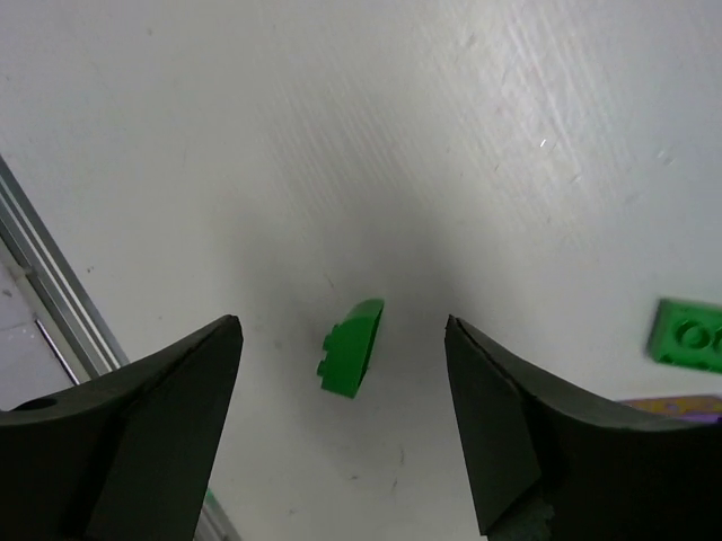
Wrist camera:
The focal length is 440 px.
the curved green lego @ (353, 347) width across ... 25 mm
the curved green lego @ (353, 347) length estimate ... 51 mm
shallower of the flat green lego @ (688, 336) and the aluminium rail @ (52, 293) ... the flat green lego
